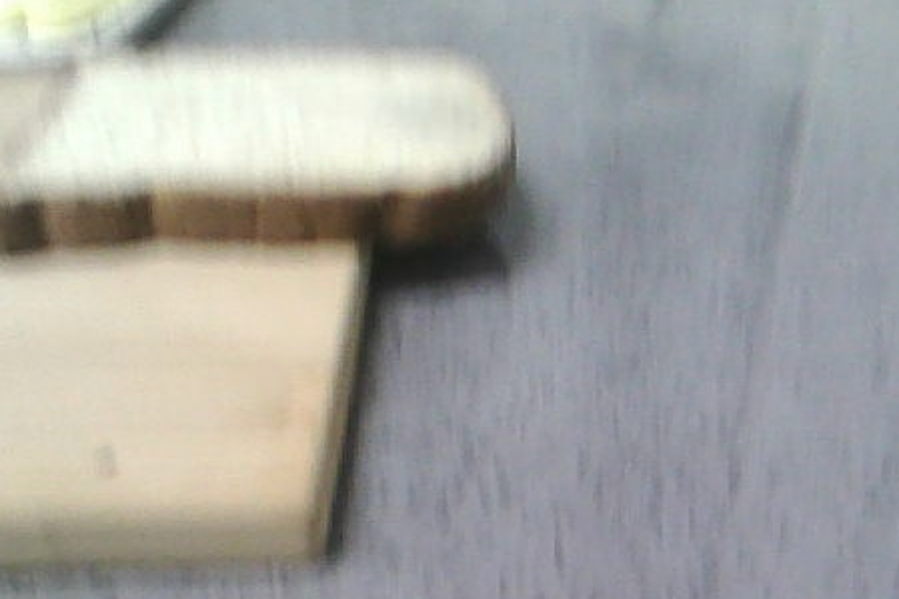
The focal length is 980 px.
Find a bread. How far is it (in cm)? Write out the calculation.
Pixel: (265, 147)
Edges: (9, 154), (512, 142)
Apparent span = sqrt((512 - 9)^2 + (154 - 142)^2) = 503 px
Real span: about 13.9 cm
Depth = focal length * real span / apparent span = 980 * 13.9 / 503 = 27.1 cm
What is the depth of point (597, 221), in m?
0.337
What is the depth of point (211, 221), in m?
0.263
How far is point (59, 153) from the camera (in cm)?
27.3
